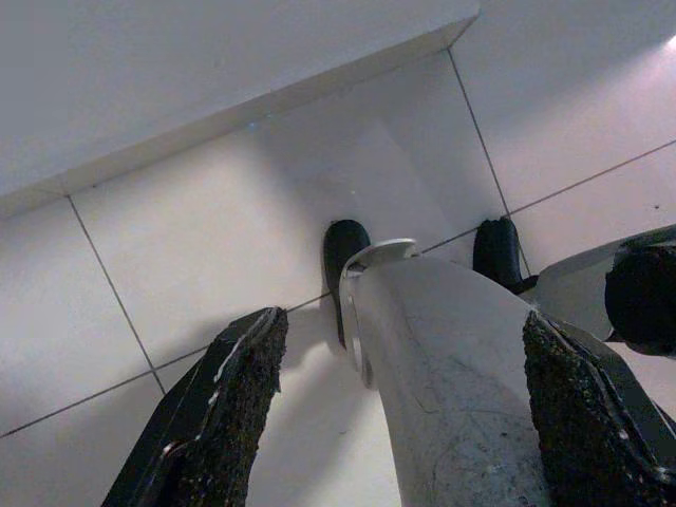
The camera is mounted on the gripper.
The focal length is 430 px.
What's the camera's distance to the point at x=642, y=275?
A: 19.6 centimeters
B: 32.1 centimeters
C: 12.0 centimeters
D: 7.3 centimeters
B
Please determine whether the point at x=502, y=199 is closer to the camera than the point at x=583, y=401.
A: No
B: Yes
A
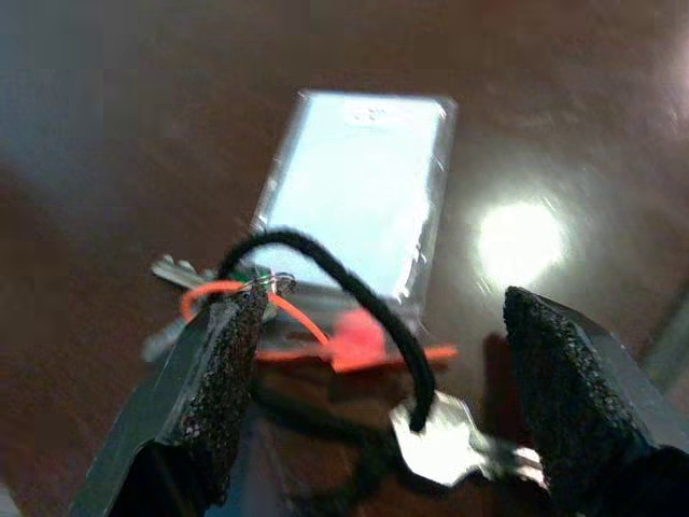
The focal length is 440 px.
What's the camera's distance to the point at x=505, y=479?
A: 105.3 centimeters
B: 48.4 centimeters
C: 10.2 centimeters
D: 22.3 centimeters
C
Please determine whether the point at x=468, y=321 is closer to the camera than the point at x=433, y=491.
A: No
B: Yes
A
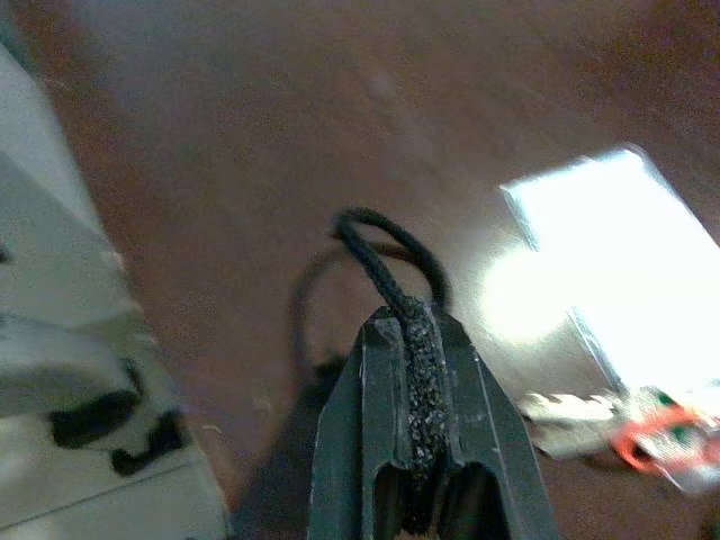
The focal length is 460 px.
What's the camera's distance to the point at x=610, y=446?
A: 12.9 centimeters
B: 19.7 centimeters
A
Please determine whether the point at x=347, y=311 is closer to the camera than the point at x=208, y=204.
A: Yes
B: No
A
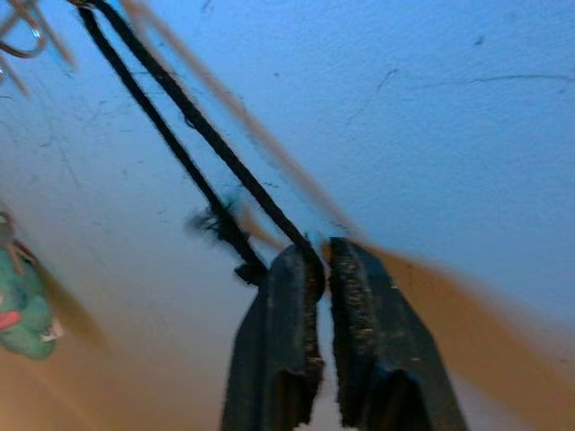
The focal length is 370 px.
What's the camera's distance to the point at x=365, y=185?
A: 9.7 centimeters
B: 5.0 centimeters
A
Please determine whether the point at x=544, y=25 is closer to the camera than the point at x=537, y=362.
A: No
B: Yes
B
